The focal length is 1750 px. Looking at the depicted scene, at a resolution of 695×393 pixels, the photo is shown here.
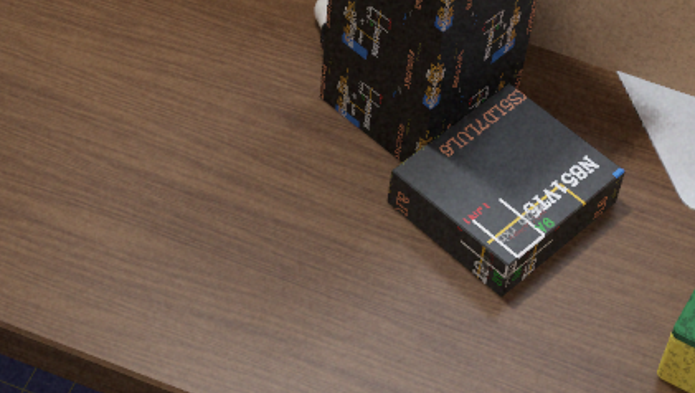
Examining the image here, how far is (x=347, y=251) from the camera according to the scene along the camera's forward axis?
0.841m

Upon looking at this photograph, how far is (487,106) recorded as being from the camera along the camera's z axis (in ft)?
2.848

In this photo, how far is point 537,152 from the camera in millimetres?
852

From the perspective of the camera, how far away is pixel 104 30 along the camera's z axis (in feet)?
3.011

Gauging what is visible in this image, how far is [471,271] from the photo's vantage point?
2.747ft

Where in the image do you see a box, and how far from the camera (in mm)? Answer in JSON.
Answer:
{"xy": [504, 189], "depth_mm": 837}

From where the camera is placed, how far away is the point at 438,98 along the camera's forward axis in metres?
0.828

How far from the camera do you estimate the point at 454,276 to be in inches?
32.93

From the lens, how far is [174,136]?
877 millimetres
